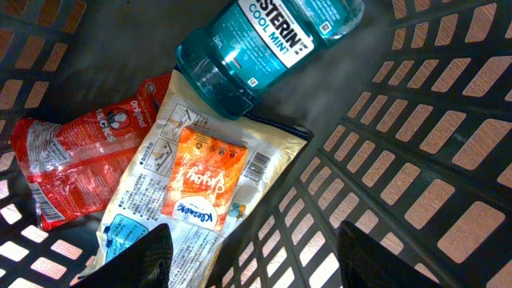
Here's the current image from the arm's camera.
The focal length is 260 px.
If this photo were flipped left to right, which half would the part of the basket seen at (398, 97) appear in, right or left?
left
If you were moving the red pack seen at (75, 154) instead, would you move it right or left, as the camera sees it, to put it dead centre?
right
